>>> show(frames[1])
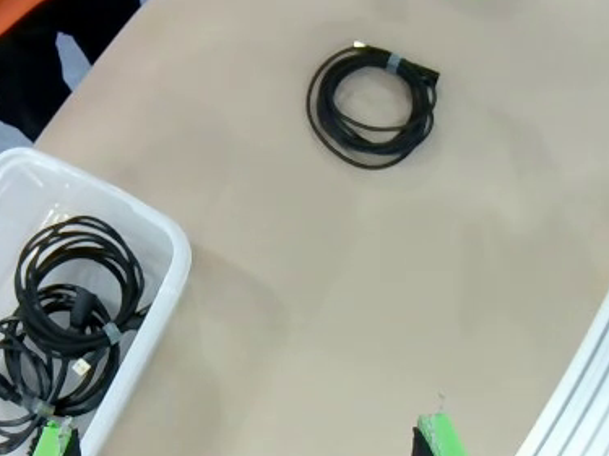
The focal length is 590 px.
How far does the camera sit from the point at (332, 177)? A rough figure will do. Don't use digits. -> fifty-nine centimetres
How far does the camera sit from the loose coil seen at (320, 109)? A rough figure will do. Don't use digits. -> fifty-nine centimetres
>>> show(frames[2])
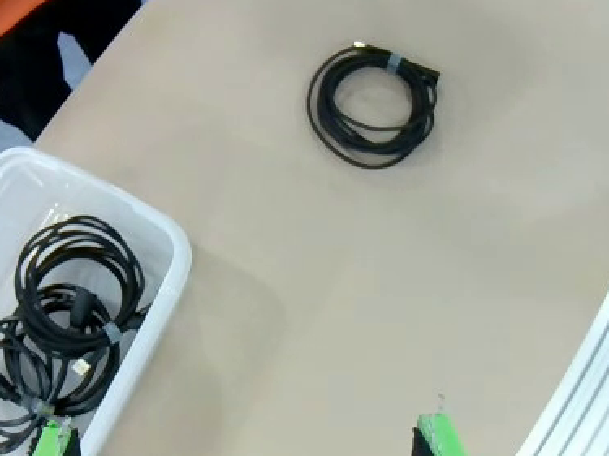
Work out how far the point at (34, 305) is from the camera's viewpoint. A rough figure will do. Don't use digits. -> forty-nine centimetres
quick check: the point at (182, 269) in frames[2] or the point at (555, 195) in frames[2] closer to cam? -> the point at (182, 269) in frames[2]
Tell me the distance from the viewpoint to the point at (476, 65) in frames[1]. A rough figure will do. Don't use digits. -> sixty-two centimetres
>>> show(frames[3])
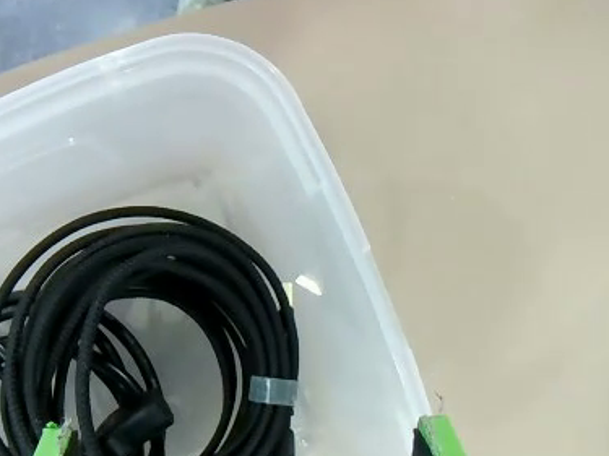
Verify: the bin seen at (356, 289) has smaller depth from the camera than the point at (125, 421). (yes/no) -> yes
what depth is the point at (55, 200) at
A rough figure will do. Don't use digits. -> twenty-five centimetres
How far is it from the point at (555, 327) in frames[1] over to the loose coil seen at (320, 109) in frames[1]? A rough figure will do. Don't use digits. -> thirty-two centimetres
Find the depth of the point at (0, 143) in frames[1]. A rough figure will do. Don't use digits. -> one hundred fifty-eight centimetres
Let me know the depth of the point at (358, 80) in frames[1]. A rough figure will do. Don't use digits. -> sixty-one centimetres
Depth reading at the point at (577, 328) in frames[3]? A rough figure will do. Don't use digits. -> thirty-two centimetres
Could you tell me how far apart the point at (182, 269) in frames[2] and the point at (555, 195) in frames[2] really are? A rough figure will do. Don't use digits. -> thirty-eight centimetres
